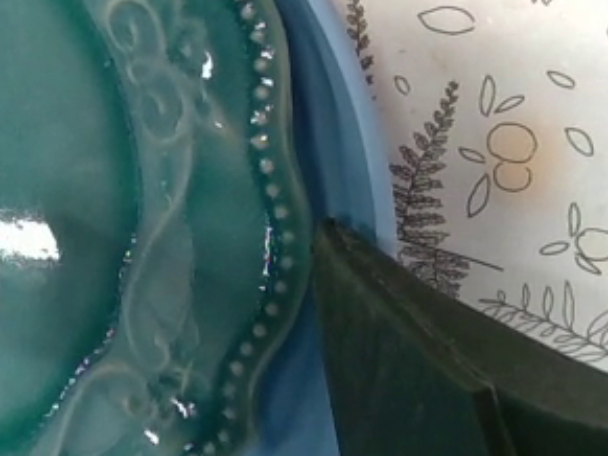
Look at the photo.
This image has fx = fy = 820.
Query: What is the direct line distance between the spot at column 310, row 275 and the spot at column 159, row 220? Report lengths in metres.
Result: 0.03m
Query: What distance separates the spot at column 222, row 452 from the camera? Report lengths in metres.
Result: 0.16m
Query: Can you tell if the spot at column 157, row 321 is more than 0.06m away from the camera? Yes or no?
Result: Yes
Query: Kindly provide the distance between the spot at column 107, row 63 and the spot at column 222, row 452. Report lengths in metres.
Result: 0.08m
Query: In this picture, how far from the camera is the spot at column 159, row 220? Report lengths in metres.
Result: 0.16m
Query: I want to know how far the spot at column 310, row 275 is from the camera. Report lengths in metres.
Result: 0.15m
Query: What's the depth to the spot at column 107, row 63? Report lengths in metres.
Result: 0.16m
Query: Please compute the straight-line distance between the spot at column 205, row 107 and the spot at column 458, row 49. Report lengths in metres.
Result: 0.05m
